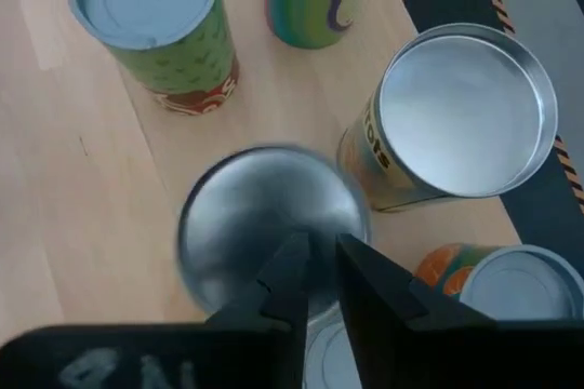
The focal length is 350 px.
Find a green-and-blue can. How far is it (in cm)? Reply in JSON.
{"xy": [313, 16], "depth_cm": 19.9}
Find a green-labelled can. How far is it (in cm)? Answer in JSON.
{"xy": [167, 43], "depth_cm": 14.6}
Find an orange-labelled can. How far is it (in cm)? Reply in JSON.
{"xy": [507, 286], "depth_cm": 16.7}
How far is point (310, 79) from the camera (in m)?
0.230
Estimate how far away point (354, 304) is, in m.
0.085
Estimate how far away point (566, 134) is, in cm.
128.1
